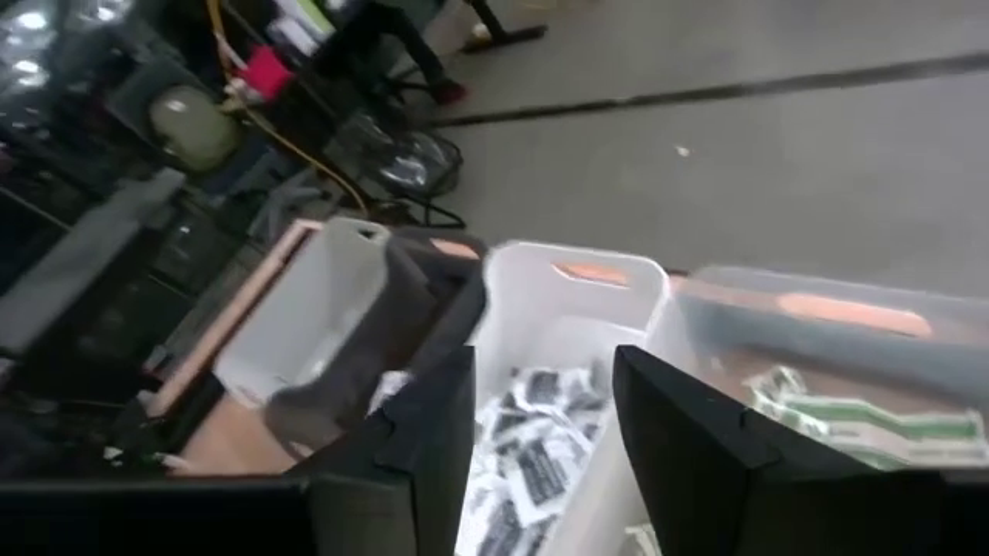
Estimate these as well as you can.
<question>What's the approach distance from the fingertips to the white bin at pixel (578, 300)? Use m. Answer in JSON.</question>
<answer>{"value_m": 0.228}</answer>
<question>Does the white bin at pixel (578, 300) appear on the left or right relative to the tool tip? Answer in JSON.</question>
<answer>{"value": "right"}</answer>
